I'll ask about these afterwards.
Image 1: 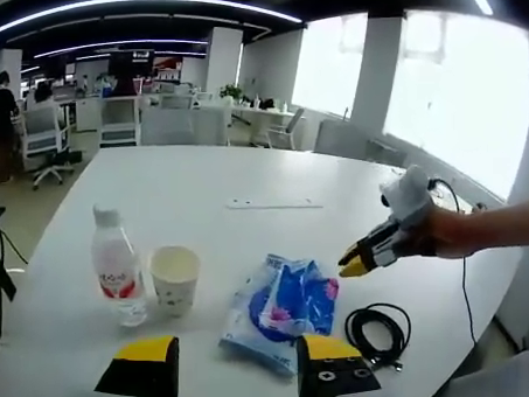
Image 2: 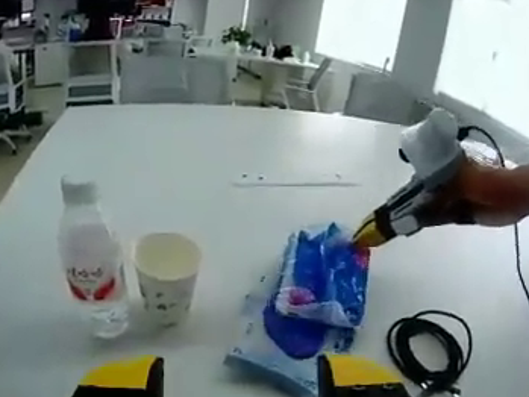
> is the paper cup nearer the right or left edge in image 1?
left
